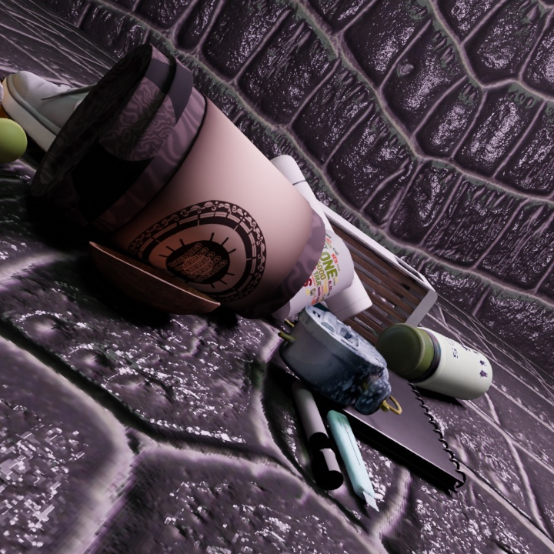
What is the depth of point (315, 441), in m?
0.532
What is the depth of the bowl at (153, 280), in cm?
55.5
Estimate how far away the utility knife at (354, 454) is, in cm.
53.8
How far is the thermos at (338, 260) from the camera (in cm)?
90.6
